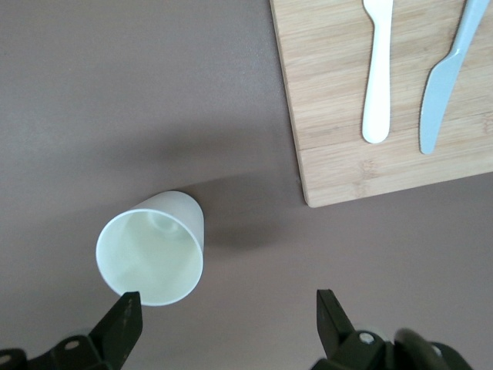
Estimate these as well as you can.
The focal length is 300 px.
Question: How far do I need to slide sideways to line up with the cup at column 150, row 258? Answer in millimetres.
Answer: Approximately 73 millimetres left.

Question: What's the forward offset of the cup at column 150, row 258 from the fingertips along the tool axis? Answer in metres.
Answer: The cup at column 150, row 258 is 0.093 metres ahead.

